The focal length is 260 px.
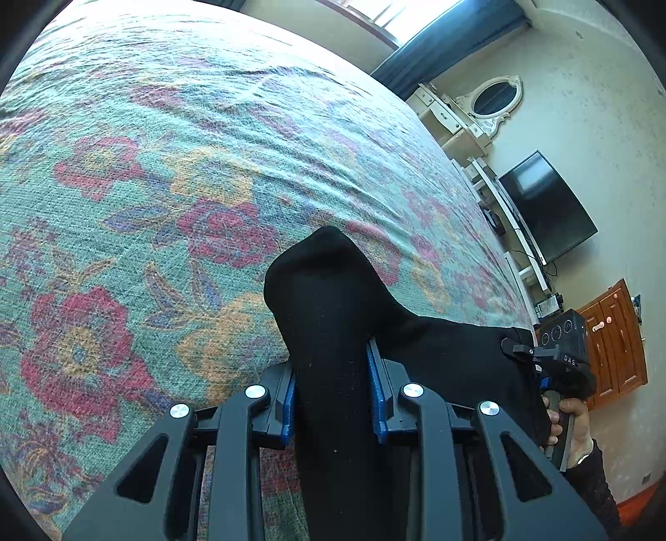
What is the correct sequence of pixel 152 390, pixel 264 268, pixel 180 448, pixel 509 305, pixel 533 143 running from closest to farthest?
pixel 180 448, pixel 152 390, pixel 264 268, pixel 509 305, pixel 533 143

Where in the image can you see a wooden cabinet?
[616,344]

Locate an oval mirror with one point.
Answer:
(496, 99)

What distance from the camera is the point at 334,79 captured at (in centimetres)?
58.4

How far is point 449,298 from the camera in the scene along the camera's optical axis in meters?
0.310

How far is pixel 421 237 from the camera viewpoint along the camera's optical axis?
0.338m

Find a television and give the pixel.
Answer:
[549,208]

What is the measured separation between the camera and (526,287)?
4.304 feet

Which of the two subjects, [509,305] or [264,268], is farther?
[509,305]

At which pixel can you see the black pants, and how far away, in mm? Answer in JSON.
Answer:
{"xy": [333, 299], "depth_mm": 121}

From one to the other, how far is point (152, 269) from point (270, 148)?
170 millimetres

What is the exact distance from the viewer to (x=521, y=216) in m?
1.434

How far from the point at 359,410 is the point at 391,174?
0.381 metres

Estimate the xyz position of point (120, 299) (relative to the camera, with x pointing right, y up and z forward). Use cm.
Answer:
(-10.2, -1.0, 9.1)

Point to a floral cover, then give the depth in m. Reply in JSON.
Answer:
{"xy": [166, 174], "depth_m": 0.137}

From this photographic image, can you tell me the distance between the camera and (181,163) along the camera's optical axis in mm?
148

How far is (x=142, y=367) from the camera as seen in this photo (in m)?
0.086

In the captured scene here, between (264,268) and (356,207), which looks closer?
(264,268)

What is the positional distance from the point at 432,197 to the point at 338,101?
0.289m

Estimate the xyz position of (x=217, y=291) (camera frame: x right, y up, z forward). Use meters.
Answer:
(-0.063, -0.007, 0.129)

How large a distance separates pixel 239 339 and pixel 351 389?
0.064m

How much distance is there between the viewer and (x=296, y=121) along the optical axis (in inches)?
11.32
